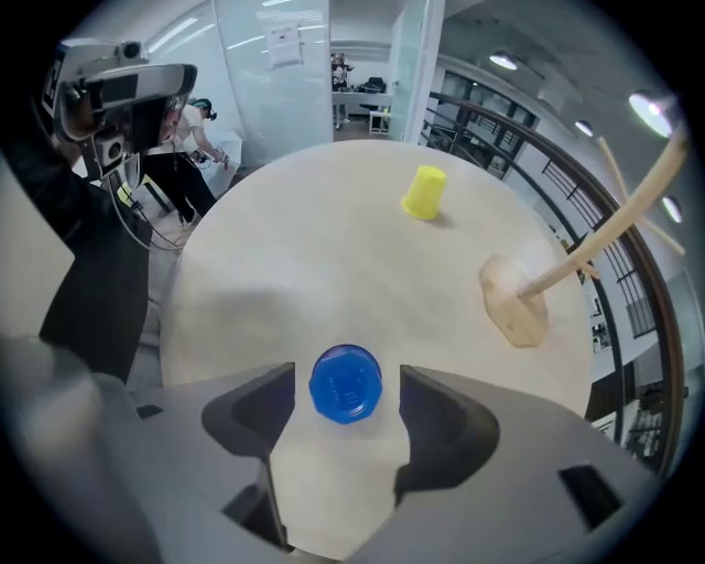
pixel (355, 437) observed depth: 13.7 cm
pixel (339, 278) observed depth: 22.3 cm
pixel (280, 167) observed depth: 38.2 cm
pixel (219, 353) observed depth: 17.3 cm
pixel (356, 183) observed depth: 33.4 cm
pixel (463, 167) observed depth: 41.1 cm
